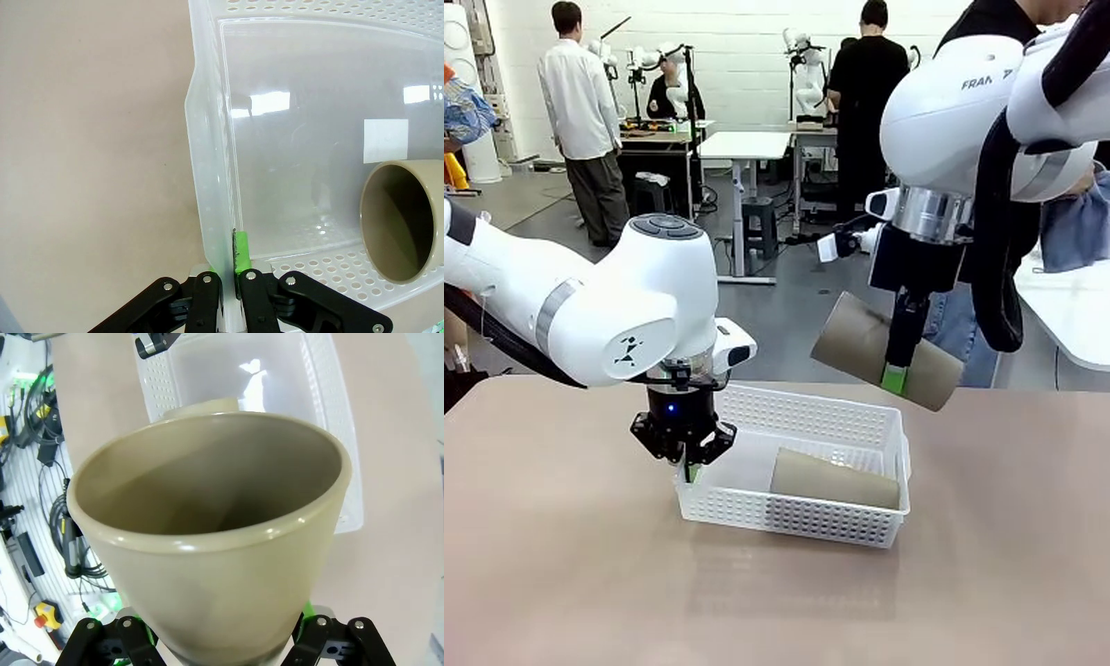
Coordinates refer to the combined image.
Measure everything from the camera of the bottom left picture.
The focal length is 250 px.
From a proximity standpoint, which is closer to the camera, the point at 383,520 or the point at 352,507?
the point at 352,507

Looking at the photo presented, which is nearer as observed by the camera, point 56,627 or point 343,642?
point 343,642

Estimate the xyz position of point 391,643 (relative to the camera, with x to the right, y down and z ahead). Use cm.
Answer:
(33.2, 26.4, 36.5)

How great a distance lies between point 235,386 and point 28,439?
0.582 meters

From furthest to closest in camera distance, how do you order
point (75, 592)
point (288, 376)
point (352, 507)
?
1. point (75, 592)
2. point (288, 376)
3. point (352, 507)

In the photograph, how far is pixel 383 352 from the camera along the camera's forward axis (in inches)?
10.16

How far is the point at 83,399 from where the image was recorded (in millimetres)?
350

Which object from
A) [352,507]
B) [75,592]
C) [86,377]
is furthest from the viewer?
[75,592]

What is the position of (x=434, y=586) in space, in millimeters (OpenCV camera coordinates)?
(385, 142, 325)

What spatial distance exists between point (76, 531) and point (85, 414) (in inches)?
12.54

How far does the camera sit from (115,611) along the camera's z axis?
607mm

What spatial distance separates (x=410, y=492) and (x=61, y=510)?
721mm

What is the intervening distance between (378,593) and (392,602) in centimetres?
4.0

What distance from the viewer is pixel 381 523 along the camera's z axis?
32.0 cm

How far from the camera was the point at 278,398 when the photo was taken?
0.306 metres

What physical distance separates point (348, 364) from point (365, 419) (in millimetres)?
81

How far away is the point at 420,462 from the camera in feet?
0.942

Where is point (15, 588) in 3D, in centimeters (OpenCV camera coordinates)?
(-71.9, 27.7, 63.2)

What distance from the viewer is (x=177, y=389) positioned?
324 millimetres

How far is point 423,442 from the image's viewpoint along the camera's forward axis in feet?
0.915

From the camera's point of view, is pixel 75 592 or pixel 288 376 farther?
pixel 75 592

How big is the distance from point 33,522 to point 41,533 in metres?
0.044

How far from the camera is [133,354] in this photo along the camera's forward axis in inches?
12.59
